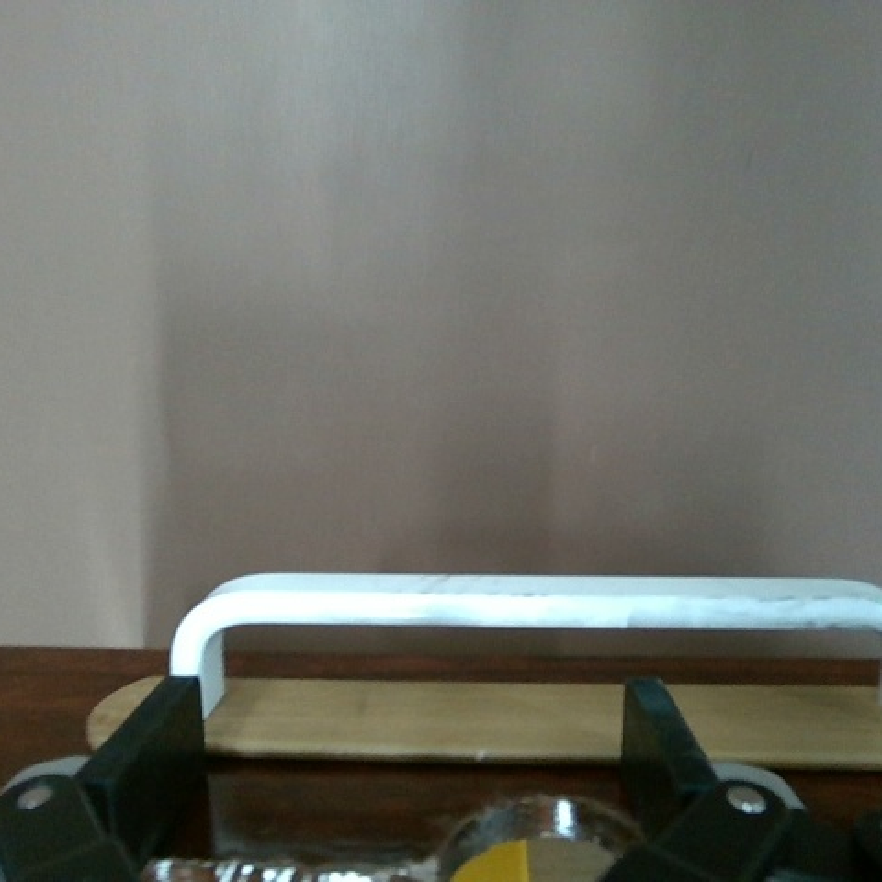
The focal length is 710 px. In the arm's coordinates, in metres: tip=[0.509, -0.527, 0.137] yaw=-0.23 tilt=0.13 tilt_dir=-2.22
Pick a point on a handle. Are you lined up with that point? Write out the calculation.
Handle: at (269, 598)
Going straight down, the gripper lands at: (449, 524)
Gap right in the image ≈ -0.036 m
Gap up in the image ≈ 0.025 m, ignoring height (the point only appears below the landing spot because of the viewpoint)
Image right, in the arm's axes = (cos(yaw), sin(yaw)) = (cos(-0.23), sin(-0.23)) = (0.974, -0.228)
Image up, in the arm's axes = (-sin(yaw), cos(yaw)) = (0.228, 0.974)
Move = gap right × image right + gap up × image up = -0.036 × (0.974, -0.228) + 0.025 × (0.228, 0.974) = (-0.029, 0.033) m
Goal = tip + move = (0.509, -0.527) + (-0.029, 0.033) = (0.480, -0.494) m
Length of the move = √((-0.029)² + 0.033²) = 0.044 m
Lined up (within 0.02 m)? 0.044 ≥ 0.02, so no
